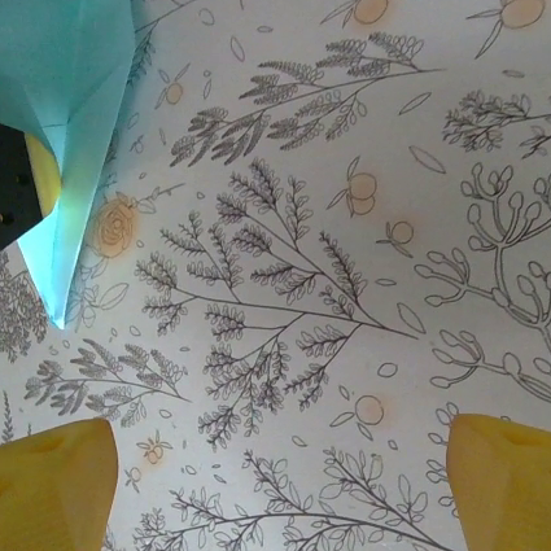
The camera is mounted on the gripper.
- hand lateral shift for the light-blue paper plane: left: 0.109 m
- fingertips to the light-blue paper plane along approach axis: 0.196 m
